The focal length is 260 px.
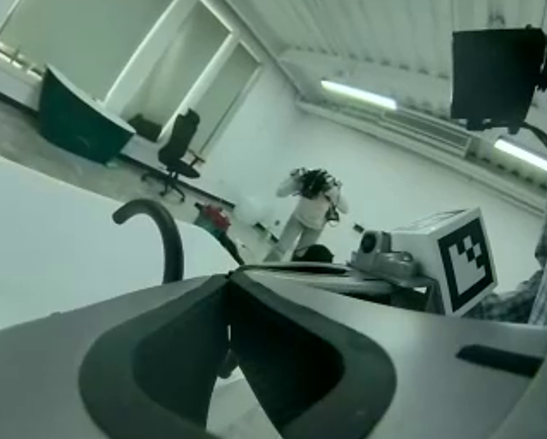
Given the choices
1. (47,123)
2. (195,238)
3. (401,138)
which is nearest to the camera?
(195,238)

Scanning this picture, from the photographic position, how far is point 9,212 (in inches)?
22.17

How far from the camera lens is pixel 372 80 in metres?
3.145

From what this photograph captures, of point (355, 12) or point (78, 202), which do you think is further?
point (355, 12)

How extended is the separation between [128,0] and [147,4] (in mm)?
262

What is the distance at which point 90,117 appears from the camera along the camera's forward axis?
210.6 cm

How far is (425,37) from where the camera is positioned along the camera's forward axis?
6.663ft

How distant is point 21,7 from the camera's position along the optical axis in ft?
4.301

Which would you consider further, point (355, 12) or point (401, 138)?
point (401, 138)

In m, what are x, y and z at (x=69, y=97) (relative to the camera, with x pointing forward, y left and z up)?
(1.823, 1.964, 1.090)

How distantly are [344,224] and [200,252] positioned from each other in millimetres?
3593

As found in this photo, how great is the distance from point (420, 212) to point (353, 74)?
2.269 meters

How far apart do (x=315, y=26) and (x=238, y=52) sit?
143.3 centimetres

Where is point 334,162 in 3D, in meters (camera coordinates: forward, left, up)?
(4.628, -1.110, 0.976)

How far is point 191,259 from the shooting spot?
1167mm

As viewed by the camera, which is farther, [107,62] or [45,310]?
[107,62]

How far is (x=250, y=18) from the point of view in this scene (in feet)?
9.886

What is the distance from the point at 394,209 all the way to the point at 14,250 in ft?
14.535

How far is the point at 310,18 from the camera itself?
2.645m

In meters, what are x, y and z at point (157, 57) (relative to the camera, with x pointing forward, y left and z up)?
(2.781, 1.531, 2.138)

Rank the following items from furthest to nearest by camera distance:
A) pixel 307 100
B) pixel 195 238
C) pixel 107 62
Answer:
pixel 307 100 > pixel 107 62 > pixel 195 238

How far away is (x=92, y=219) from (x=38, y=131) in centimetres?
234.2

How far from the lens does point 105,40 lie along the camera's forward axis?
2.229 metres
